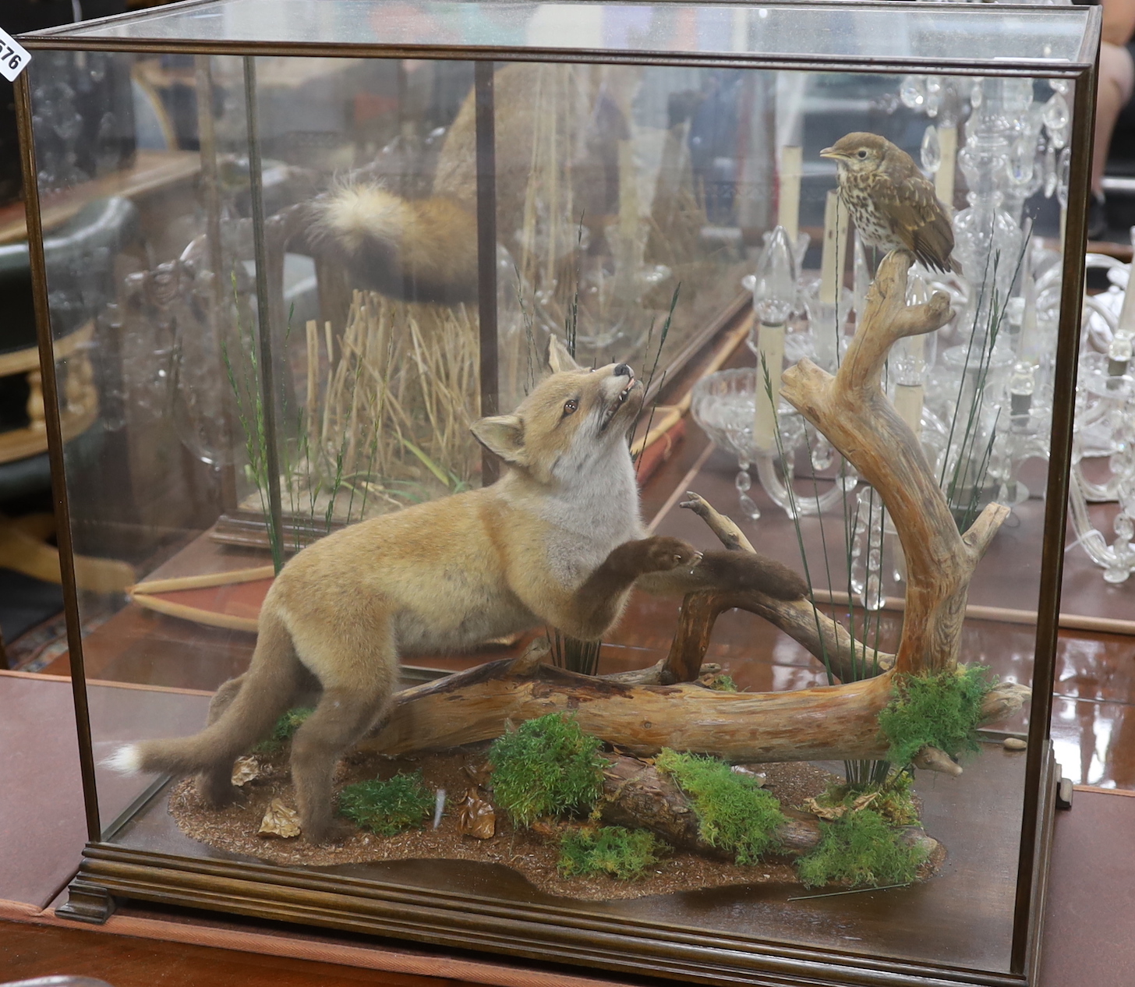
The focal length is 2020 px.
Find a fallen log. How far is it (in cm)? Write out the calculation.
Position in the image: (655, 716)
Opposite edges: (392, 712), (1013, 712)
Size in pixels = 1013 - 392 = 621 px
True size ≈ 60.8 cm
Distance from the camera = focal length · true size / size in pixels = 2020 · 60.8 / 621 = 197.8 cm
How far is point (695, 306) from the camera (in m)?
2.00
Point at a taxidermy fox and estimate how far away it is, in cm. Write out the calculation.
Position in the image: (455, 583)
Opposite edges: (126, 770), (631, 475)
Size in pixels = √((631 - 126)² + (770 - 475)²) = 585 px
True size ≈ 56.4 cm
Distance from the camera = focal length · true size / size in pixels = 2020 · 56.4 / 585 = 194.7 cm
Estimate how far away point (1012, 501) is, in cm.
182.3
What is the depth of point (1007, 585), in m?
1.84
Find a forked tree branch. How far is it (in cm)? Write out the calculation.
Position in the image: (900, 465)
Opposite edges: (883, 261), (951, 666)
Size in pixels = √((951 - 883)² + (666 - 261)²) = 411 px
True size ≈ 37.9 cm
Distance from the camera = focal length · true size / size in pixels = 2020 · 37.9 / 411 = 186.3 cm
